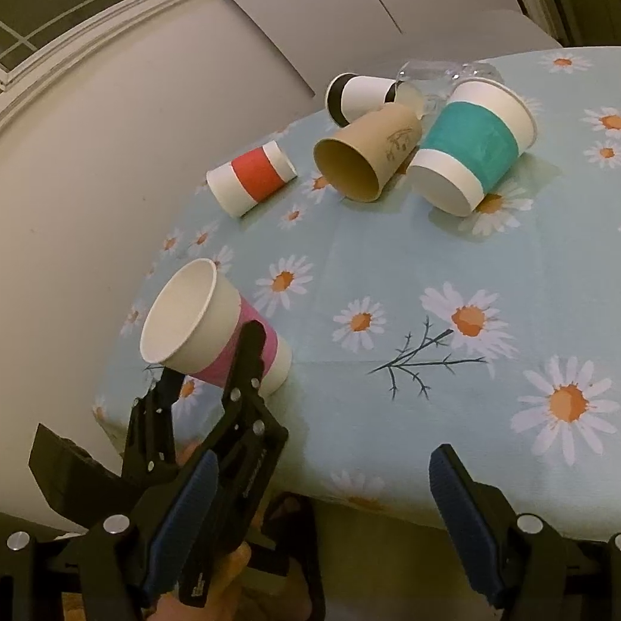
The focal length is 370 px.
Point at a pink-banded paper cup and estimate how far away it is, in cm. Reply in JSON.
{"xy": [210, 305], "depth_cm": 19.5}
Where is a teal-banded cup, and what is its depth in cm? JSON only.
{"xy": [484, 127], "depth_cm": 18.4}
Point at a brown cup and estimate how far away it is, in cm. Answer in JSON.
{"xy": [378, 140], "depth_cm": 25.4}
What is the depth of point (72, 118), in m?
0.604
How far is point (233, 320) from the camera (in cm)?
21.2
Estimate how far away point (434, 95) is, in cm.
25.2
